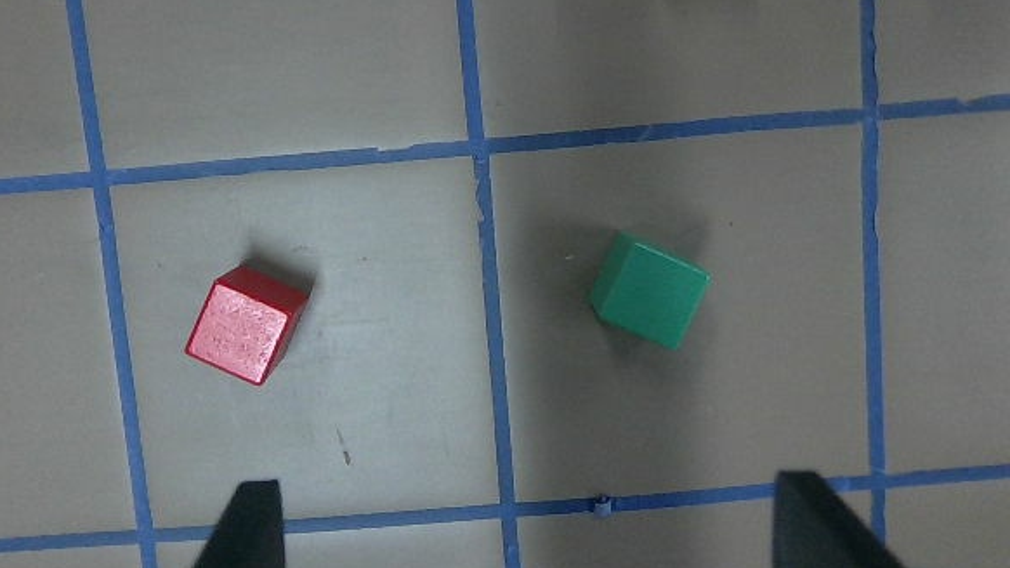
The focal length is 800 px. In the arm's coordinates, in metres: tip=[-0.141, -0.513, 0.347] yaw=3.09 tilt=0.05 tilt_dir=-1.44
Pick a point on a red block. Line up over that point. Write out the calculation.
Red block: at (249, 318)
Going straight down, the gripper lands at: (489, 259)
Offset right in the image ≈ -0.139 m
Offset up in the image ≈ -0.025 m
Image right, in the arm's axes = (cos(yaw), sin(yaw)) = (cos(3.09), sin(3.09)) = (-0.999, 0.052)
Image up, in the arm's axes = (-sin(yaw), cos(yaw)) = (-0.052, -0.999)
Move = offset right × image right + offset up × image up = -0.139 × (-0.999, 0.052) + (-0.025) × (-0.052, -0.999) = (0.140, 0.018) m
Target = tip + move = (-0.141, -0.513) + (0.140, 0.018) = (-0.001, -0.495) m
Distance to move = √(0.140² + 0.018²) = 0.141 m
Lined up already (within 0.02 m)? 0.141 ≥ 0.02, so no
